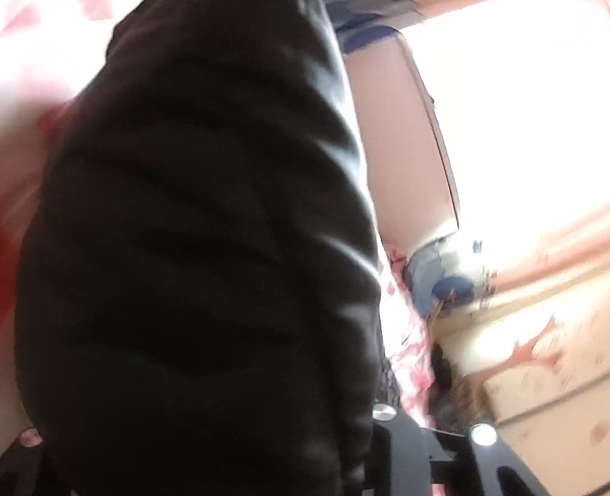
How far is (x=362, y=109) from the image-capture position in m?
1.144

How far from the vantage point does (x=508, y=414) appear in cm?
132.5

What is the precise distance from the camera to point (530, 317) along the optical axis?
1.613 meters

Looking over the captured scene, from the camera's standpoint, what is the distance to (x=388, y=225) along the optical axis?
142.5cm

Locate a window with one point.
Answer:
[537, 111]

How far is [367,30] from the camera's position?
0.895 meters

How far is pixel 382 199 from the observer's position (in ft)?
4.447

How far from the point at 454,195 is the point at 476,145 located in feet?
0.760

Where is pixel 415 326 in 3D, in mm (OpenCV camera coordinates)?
(366, 249, 1060)

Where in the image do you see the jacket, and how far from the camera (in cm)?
[199, 253], 5.4 cm

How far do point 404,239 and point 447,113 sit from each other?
0.570 m

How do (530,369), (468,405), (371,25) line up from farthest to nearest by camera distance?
(530,369), (468,405), (371,25)

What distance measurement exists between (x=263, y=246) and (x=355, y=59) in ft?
3.879

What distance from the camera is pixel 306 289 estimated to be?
5.9cm

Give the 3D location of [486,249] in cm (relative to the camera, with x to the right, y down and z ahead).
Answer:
(80.6, 0.1, 136.9)

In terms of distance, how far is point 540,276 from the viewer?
1426 mm

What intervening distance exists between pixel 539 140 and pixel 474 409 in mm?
1157

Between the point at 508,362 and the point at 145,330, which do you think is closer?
the point at 145,330

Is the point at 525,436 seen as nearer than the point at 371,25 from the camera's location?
No
